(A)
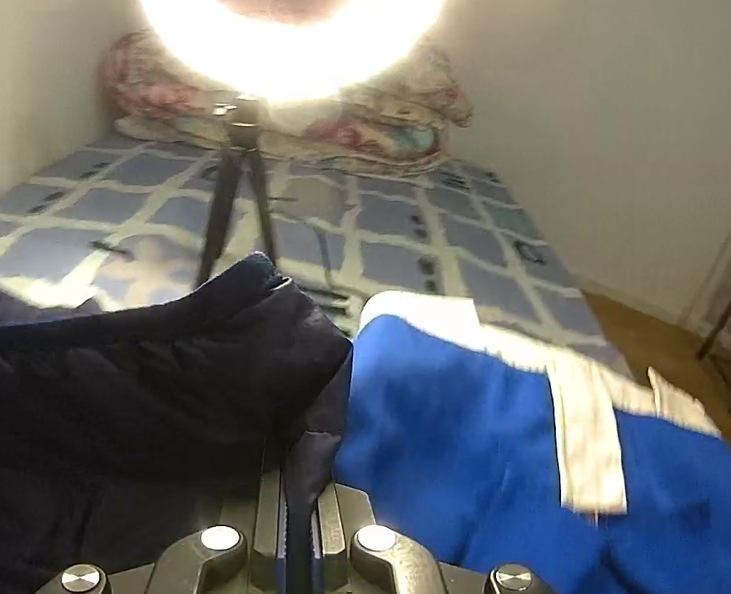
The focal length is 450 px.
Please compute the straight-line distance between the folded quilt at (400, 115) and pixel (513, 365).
28 inches.

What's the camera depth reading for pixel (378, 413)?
7 inches.

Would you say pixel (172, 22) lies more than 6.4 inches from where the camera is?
Yes.

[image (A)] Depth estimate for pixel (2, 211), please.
19 inches.

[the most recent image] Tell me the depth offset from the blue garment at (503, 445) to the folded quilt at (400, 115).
25 inches.

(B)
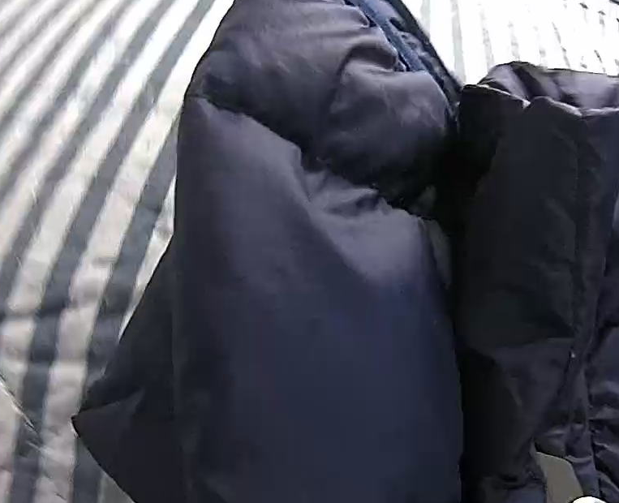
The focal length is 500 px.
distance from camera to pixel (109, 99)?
9 inches.

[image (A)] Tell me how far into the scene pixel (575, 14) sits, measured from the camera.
46 inches.

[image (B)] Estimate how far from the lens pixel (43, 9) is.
10 inches.

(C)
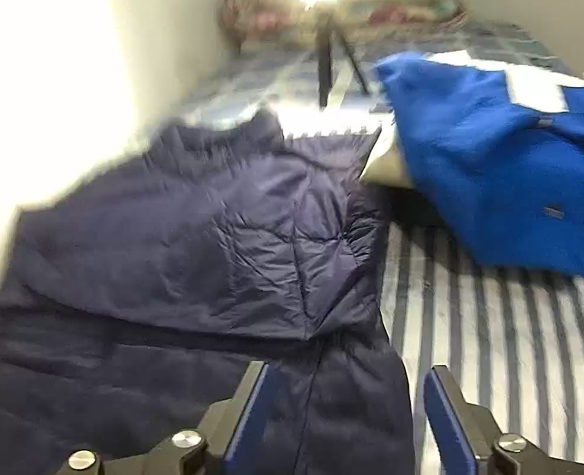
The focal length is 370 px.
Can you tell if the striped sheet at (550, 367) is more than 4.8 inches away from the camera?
Yes.

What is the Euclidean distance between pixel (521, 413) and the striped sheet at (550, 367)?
2 inches.

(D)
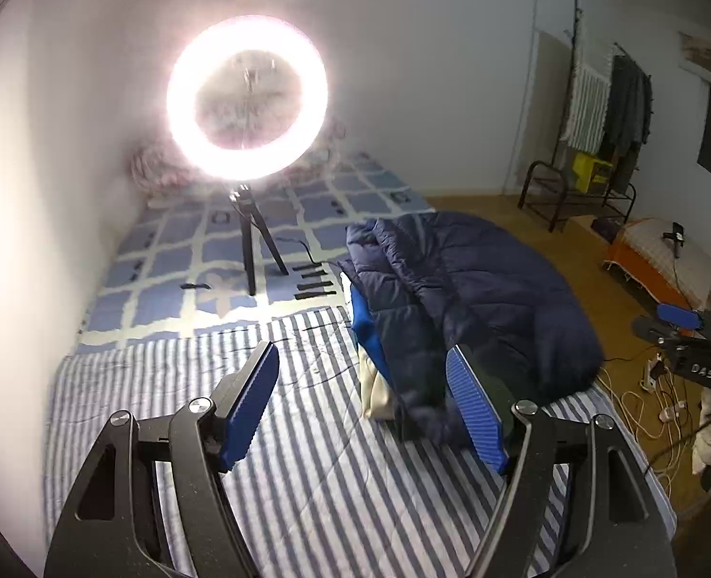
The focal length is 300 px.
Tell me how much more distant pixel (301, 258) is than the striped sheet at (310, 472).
14 inches.

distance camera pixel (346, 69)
48 inches.

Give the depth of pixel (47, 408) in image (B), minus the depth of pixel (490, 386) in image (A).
-4 inches.

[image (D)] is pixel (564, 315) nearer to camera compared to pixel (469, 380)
No.

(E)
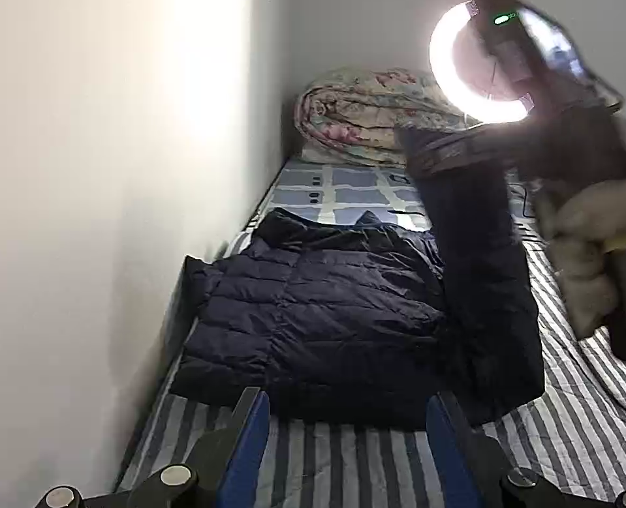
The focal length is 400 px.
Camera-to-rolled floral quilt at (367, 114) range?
46 inches.

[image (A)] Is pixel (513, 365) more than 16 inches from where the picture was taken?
No.

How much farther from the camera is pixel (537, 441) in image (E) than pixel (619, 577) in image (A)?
5 inches.

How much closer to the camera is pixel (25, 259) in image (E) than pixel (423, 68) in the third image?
5 inches.

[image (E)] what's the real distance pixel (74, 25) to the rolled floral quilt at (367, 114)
41 inches.

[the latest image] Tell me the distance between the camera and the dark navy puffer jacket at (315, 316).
16 inches.

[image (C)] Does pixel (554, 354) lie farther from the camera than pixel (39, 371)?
No.

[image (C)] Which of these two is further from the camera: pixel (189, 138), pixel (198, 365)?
Pixel (189, 138).

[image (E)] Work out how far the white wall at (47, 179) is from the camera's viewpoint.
9 inches.

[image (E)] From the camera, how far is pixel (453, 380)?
13 inches.

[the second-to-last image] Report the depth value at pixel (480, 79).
56 inches.

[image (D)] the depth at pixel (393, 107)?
56 inches.

